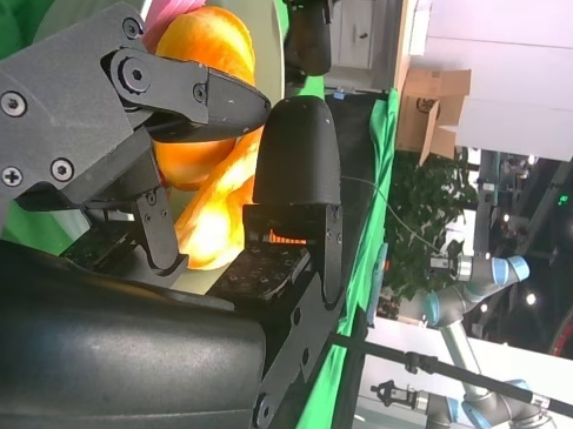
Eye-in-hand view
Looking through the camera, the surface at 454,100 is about 8 feet away.
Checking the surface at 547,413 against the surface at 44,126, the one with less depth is the surface at 44,126.
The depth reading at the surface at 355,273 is 4 feet.
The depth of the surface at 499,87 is 8 feet.
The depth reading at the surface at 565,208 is 17 feet.
